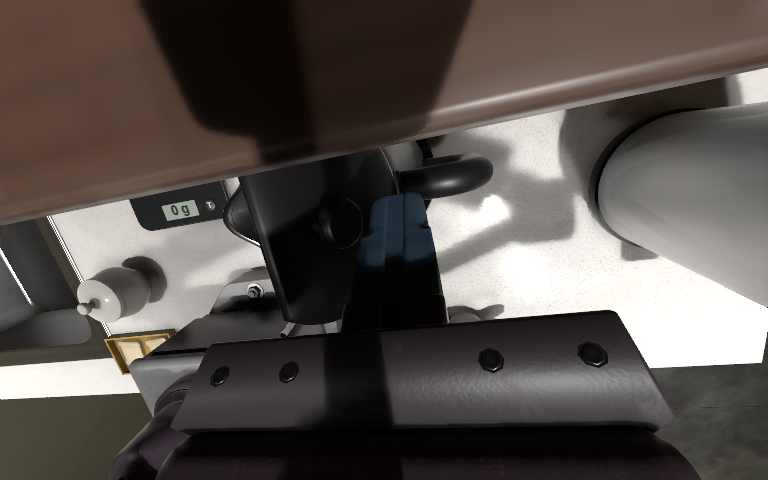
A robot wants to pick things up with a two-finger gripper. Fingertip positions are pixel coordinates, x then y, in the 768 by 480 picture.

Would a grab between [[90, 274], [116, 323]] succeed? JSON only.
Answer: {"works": true}

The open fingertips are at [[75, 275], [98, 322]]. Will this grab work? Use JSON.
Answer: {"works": false, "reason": "misses"}

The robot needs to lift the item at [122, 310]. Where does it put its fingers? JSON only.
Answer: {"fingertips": [[86, 275], [121, 322]]}

